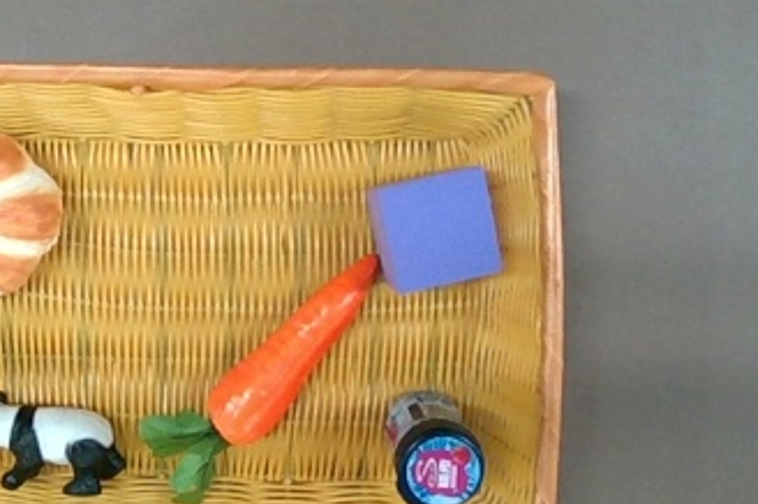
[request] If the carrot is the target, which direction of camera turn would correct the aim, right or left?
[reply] Left.
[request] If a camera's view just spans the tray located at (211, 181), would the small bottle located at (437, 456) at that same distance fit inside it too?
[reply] Yes.
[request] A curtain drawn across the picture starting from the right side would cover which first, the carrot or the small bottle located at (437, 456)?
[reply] The small bottle.
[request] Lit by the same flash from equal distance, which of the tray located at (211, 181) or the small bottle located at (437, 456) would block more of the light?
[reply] The tray.
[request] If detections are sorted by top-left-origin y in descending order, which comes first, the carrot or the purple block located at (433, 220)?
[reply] The carrot.
